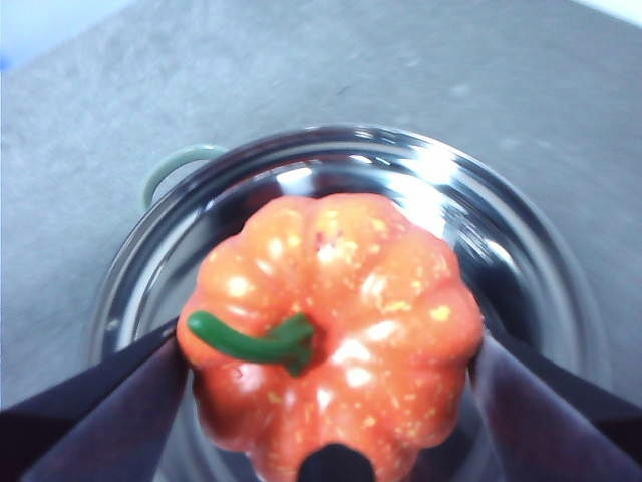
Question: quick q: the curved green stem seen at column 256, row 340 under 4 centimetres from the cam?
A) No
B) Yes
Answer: A)

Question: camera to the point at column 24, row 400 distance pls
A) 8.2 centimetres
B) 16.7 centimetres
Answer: A)

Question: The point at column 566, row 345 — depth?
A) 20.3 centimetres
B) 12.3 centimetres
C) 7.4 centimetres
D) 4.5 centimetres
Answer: A)

